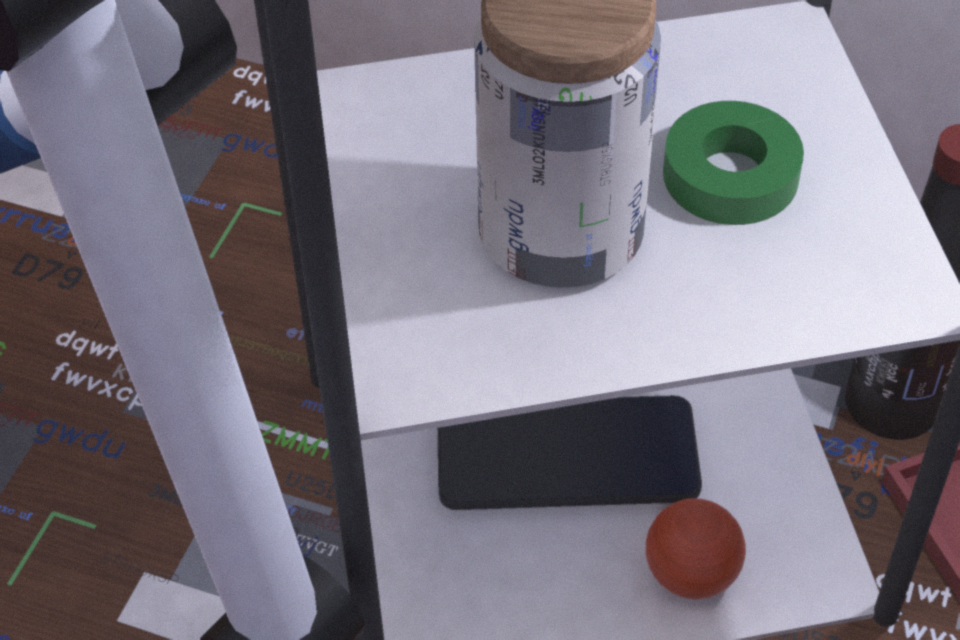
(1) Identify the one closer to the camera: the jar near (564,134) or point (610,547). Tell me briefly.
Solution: Looks like the jar near (564,134).
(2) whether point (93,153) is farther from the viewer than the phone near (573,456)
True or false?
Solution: false
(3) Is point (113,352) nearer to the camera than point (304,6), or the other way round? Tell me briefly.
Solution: The nearer one is point (304,6).
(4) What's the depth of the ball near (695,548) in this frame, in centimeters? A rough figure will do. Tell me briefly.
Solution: Around 96 centimeters.
